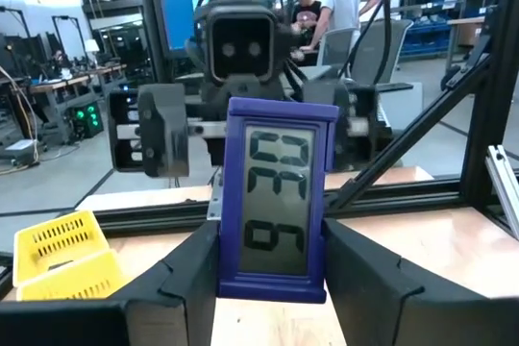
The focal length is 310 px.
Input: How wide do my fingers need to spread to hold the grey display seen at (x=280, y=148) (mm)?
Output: 19 millimetres
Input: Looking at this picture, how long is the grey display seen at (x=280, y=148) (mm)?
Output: 42 millimetres
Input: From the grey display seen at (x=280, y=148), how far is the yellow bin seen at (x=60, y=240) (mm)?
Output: 529 millimetres
